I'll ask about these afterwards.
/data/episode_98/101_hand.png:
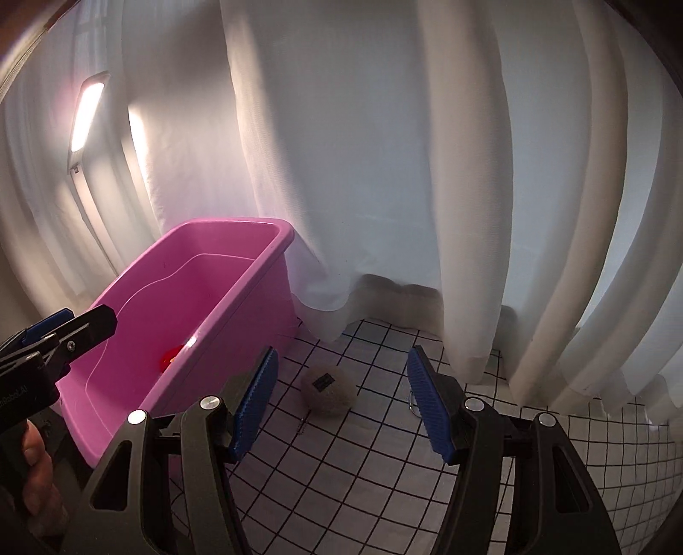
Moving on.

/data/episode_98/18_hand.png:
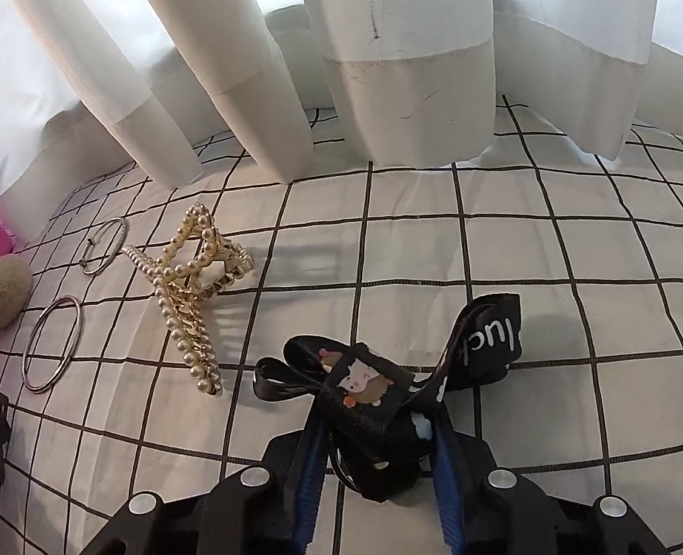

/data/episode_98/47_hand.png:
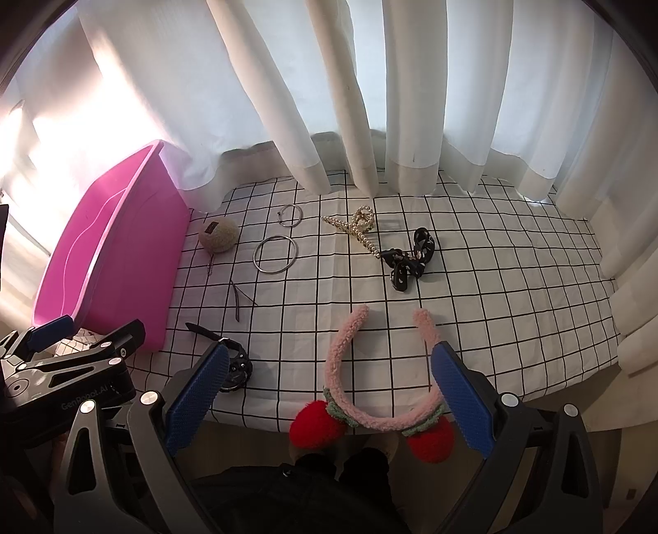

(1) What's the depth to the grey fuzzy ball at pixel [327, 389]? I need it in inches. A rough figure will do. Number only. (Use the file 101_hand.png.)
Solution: 12
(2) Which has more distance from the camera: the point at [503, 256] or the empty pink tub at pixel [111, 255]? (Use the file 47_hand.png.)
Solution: point at [503, 256]
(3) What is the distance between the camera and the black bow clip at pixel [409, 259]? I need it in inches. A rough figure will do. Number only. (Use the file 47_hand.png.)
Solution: 13
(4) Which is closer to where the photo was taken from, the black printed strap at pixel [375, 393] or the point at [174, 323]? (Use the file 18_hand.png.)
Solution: black printed strap at pixel [375, 393]
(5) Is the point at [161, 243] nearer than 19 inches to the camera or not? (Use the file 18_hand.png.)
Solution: yes
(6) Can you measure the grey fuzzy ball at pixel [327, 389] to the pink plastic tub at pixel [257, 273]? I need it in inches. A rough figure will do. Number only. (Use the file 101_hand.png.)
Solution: 7
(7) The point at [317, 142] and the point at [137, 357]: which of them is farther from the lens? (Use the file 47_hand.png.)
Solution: point at [317, 142]
